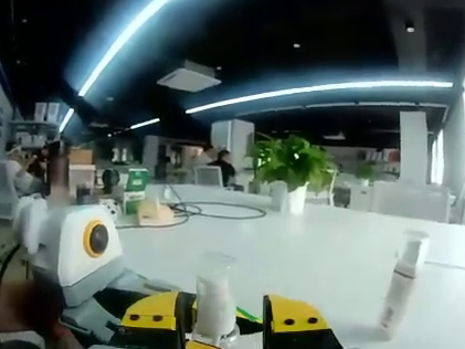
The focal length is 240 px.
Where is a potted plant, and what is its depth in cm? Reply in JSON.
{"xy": [294, 165], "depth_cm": 85.3}
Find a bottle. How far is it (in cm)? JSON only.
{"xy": [414, 251], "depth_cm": 17.5}
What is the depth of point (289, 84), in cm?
379.8
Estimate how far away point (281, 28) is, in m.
2.391
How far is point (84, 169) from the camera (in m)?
0.876
